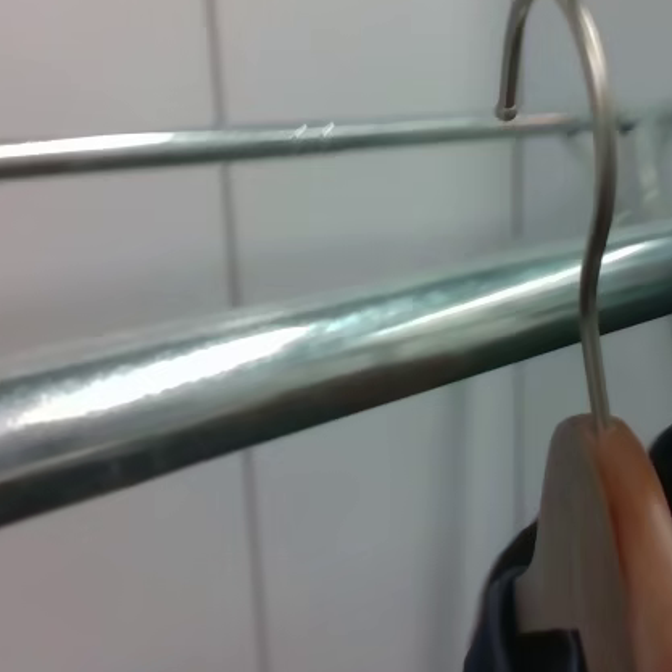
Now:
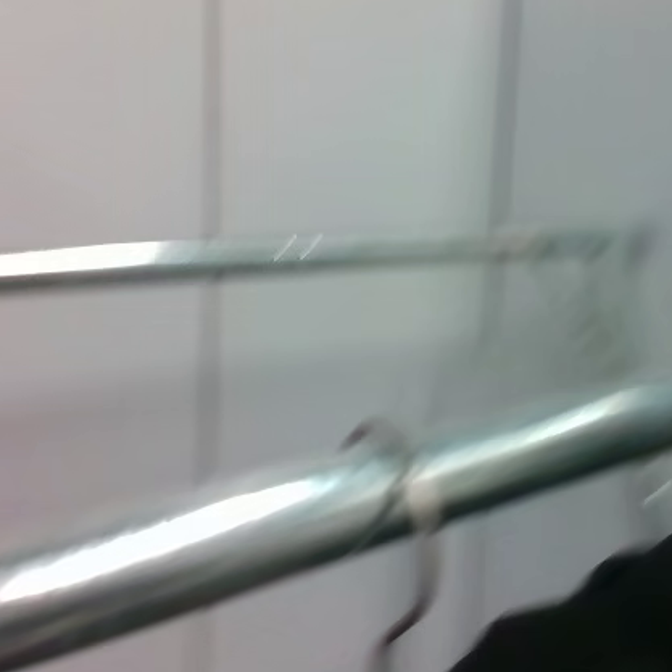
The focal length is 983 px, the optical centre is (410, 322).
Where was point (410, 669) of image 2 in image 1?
[449, 557]
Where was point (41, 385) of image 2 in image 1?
[61, 280]
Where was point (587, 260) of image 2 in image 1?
[623, 131]
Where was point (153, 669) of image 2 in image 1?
[196, 563]
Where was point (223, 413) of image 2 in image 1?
[250, 305]
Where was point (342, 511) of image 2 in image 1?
[407, 341]
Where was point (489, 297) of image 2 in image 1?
[518, 179]
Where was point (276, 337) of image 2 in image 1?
[300, 225]
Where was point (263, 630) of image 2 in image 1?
[303, 522]
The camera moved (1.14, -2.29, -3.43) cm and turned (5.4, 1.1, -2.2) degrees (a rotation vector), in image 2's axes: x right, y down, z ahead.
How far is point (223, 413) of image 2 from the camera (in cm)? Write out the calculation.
In image 1: (250, 305)
Lens distortion: small
With the camera's turn undone = (250, 305) rotated by (-5.4, -1.1, 2.2) degrees = (229, 391)
Parallax in y = 391 - 413 = -22 px
Pixels from centre = 391 - 322 = 69 px
Depth = (focal length * move down - pixels from centre * move ahead) / parallax = (983 * (-2.29) - 69 * (-3.43)) / (-22) = (-2251.07 - (-236.67)) / (-22) = -2014.4 / (-22) = 91.6 cm
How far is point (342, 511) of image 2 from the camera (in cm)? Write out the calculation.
In image 1: (407, 341)
Lens distortion: small
With the camera's turn undone = (407, 341) rotated by (-5.4, -1.1, 2.2) degrees = (386, 434)
Parallax in y = 434 - 511 = -77 px
Pixels from centre = 434 - 322 = 112 px
Depth = (focal length * move down - pixels from centre * move ahead) / parallax = (983 * (-2.29) - 112 * (-3.43)) / (-77) = (-2251.07 - (-384.16)) / (-77) = -1866.91 / (-77) = 24.2 cm
